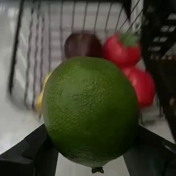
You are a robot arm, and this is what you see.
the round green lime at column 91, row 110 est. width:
4cm
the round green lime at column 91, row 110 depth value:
7cm
